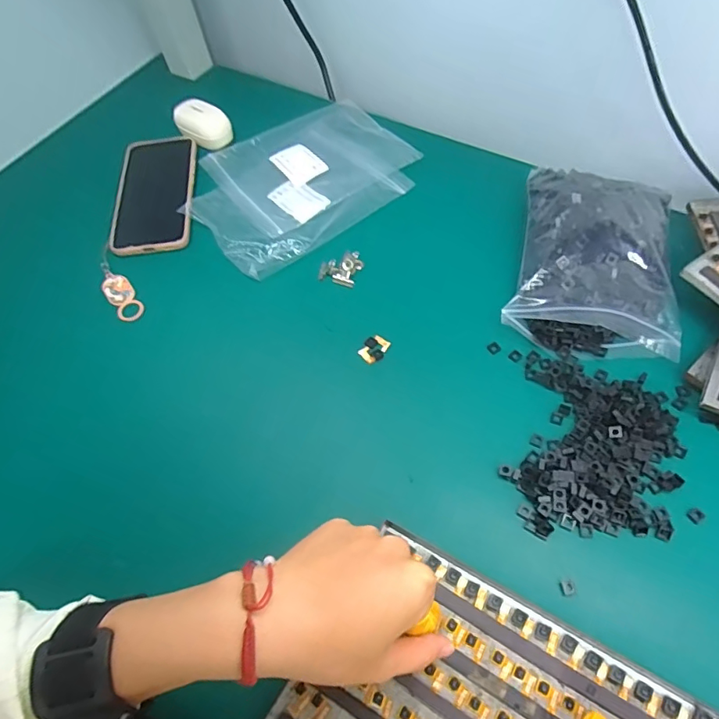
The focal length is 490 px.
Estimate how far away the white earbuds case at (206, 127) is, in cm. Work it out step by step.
Edge pixels: (176, 105), (231, 142)
Real size parallel to the image plane ~ 7.4 cm
Size in pixels = sqrt((231 - 176)**2 + (142 - 105)**2) = 66 px
Depth = focal length * real size / size in pixels = 490 * 7.4 / 66 = 54.9 cm
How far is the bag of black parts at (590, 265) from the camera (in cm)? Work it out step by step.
Edge pixels: (590, 173), (590, 354)
Real size parallel to the image plane ~ 15.5 cm
Size in pixels = 354 - 173 = 181 px
Depth = focal length * real size / size in pixels = 490 * 15.5 / 181 = 42.0 cm
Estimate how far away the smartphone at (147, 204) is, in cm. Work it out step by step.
Edge pixels: (157, 139), (148, 253)
Real size parallel to the image plane ~ 11.9 cm
Size in pixels = sqrt((157 - 148)**2 + (253 - 139)**2) = 114 px
Depth = focal length * real size / size in pixels = 490 * 11.9 / 114 = 51.1 cm
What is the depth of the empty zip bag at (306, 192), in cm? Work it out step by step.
Edge pixels: (221, 251), (405, 140)
Real size parallel to the image plane ~ 22.7 cm
Size in pixels = sqrt((405 - 221)**2 + (251 - 140)**2) = 215 px
Depth = focal length * real size / size in pixels = 490 * 22.7 / 215 = 51.7 cm
